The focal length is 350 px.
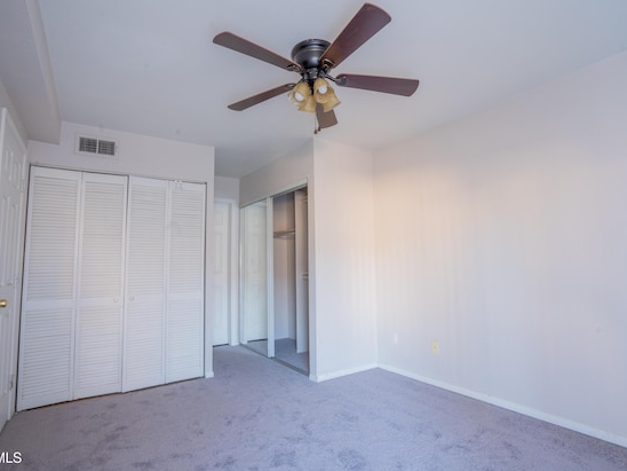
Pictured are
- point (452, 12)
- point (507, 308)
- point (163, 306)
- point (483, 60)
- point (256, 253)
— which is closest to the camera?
point (452, 12)

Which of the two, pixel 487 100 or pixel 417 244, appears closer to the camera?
pixel 487 100

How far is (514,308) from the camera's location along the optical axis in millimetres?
2842

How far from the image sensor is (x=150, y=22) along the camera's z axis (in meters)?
1.92

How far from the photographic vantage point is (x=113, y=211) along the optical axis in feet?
11.0

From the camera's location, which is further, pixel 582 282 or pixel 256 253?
pixel 256 253

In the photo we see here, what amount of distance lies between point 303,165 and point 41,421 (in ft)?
10.5

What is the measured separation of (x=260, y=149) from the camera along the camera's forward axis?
13.3 ft

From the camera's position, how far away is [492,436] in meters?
2.40

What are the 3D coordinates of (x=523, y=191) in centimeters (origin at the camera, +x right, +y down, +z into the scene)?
(167, -35, 282)

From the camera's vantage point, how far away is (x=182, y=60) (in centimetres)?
226

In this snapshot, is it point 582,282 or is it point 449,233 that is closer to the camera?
point 582,282

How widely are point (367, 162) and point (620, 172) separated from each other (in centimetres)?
231

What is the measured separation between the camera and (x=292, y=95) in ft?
6.48

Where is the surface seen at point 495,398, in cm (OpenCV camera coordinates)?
(150, 134, 293)

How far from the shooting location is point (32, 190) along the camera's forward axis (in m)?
3.04

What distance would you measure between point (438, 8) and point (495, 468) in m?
2.58

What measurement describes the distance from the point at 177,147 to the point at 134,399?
2.49 metres

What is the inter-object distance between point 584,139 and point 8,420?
4.75 meters

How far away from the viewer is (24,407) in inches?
113

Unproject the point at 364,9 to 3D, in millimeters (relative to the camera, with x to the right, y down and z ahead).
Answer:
(203, -908, 1412)

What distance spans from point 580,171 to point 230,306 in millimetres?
4387

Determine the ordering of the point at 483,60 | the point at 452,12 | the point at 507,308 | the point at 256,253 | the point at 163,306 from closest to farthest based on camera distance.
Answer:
the point at 452,12
the point at 483,60
the point at 507,308
the point at 163,306
the point at 256,253
